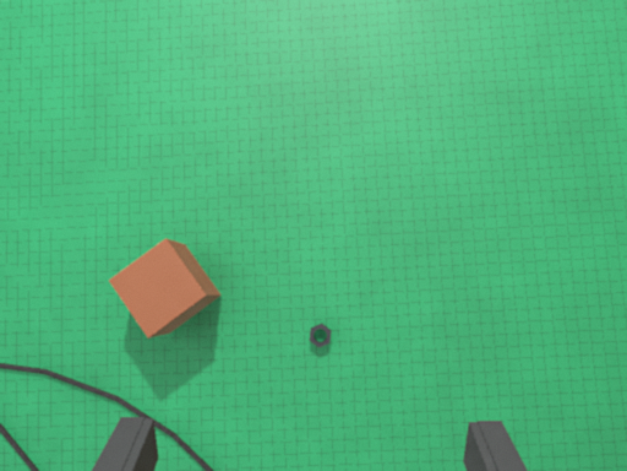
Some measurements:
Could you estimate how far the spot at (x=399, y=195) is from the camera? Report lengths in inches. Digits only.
17
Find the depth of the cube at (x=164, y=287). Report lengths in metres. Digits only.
0.38
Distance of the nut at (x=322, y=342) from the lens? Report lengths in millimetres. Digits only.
412
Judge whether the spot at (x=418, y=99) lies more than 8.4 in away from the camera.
Yes
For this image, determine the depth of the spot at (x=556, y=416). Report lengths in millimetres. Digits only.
407
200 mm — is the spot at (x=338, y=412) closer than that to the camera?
No
